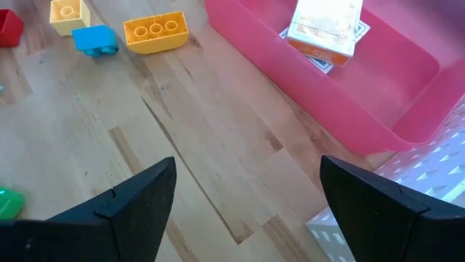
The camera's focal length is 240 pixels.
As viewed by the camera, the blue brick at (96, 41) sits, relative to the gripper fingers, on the left.
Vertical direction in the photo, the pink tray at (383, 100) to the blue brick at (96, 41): up.
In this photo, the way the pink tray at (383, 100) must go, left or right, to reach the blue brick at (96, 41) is left.
